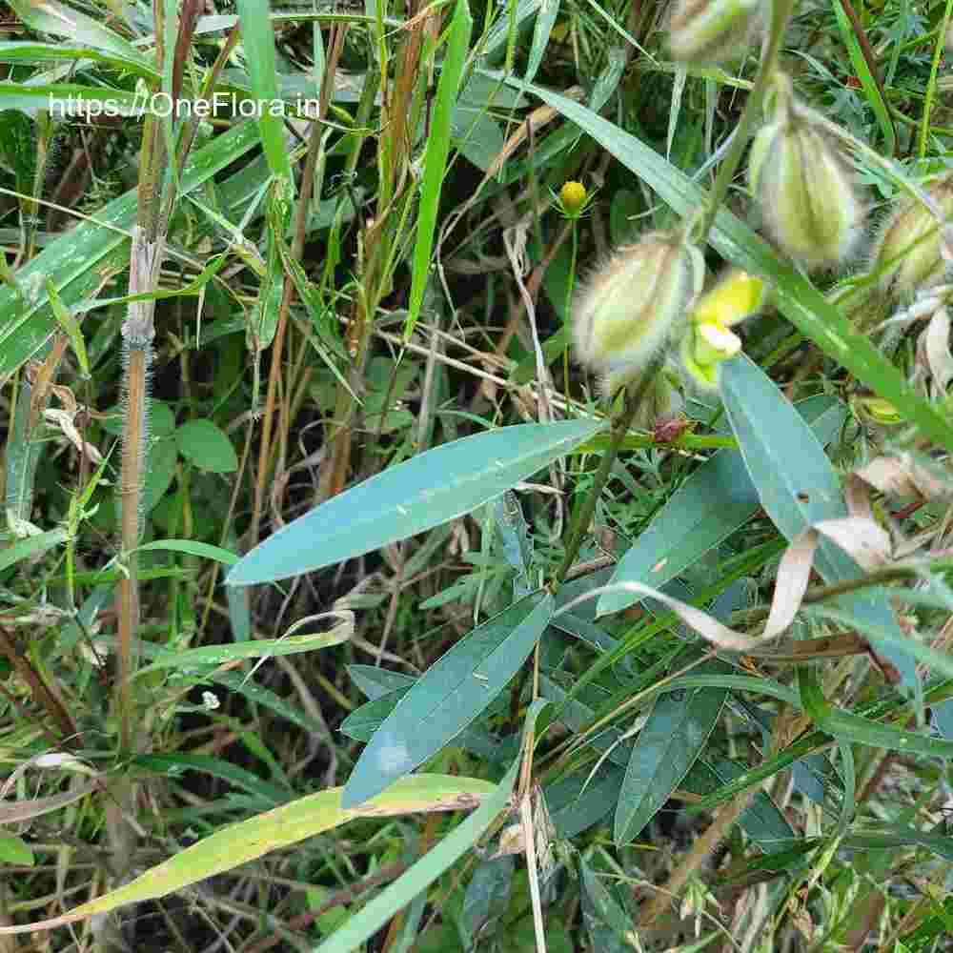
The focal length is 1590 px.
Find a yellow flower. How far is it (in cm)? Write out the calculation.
Location: (731, 299)
Edge pixels: (692, 320), (763, 282)
Span in pixels = √((763 - 692)² + (320 - 282)²) = 81 px
Actual span ≈ 1.3 cm
Depth = focal length × actual span / span in pixels = 1590 × 1.3 / 81 = 25.5 cm
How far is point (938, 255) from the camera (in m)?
0.273
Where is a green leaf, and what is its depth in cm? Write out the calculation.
Location: (309, 824)
Edge pixels: (0, 927), (511, 786)
Span in pixels = √((511 - 0)² + (927 - 786)²) = 530 px
Actual span ≈ 10.3 cm
Depth = focal length × actual span / span in pixels = 1590 × 10.3 / 530 = 30.9 cm
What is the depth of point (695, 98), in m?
0.406
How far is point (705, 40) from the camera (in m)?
0.250
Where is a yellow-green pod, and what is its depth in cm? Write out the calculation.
Location: (636, 305)
Edge pixels: (590, 366), (683, 238)
Span in pixels = √((683 - 590)² + (366 - 238)²) = 158 px
Actual span ≈ 2.5 cm
Depth = focal length × actual span / span in pixels = 1590 × 2.5 / 158 = 25.2 cm
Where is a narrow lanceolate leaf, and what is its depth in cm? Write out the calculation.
Location: (409, 497)
Edge pixels: (226, 580), (600, 423)
Span in pixels = √((600 - 226)² + (580 - 423)²) = 406 px
Actual span ≈ 7.1 cm
Depth = focal length × actual span / span in pixels = 1590 × 7.1 / 406 = 27.8 cm
